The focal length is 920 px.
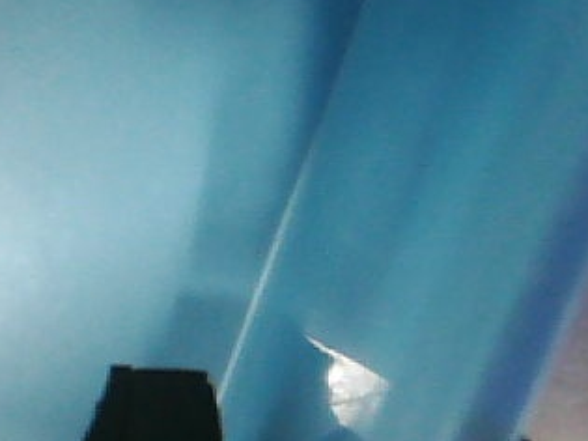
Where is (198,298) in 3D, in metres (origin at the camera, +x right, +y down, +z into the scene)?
(-0.018, 0.014, 0.172)

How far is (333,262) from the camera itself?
0.454ft

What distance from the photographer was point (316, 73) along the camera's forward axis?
0.545 ft

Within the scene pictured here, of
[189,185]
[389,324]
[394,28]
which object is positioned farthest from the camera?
[189,185]

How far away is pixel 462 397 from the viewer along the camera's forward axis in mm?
79

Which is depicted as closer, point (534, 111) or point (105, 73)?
point (534, 111)

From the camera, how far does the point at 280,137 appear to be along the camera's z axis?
0.168 metres

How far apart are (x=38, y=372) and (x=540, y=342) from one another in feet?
0.370

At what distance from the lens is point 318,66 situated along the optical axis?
166mm

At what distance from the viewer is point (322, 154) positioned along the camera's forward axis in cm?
16.3

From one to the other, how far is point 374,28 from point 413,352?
7.8cm

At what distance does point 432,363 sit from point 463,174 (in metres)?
0.022

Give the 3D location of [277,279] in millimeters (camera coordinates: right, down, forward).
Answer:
(-3, 11, 167)

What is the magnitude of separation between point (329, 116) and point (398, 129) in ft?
0.122

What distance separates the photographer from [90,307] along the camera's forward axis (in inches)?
6.59

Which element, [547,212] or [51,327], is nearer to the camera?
[547,212]

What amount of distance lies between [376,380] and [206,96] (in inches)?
3.11

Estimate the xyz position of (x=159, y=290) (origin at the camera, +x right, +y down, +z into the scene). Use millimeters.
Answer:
(-25, 13, 170)

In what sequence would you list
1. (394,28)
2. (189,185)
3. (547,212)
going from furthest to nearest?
(189,185), (394,28), (547,212)

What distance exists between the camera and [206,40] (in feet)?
0.530

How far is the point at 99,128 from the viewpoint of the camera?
161mm

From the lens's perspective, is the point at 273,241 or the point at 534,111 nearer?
the point at 534,111
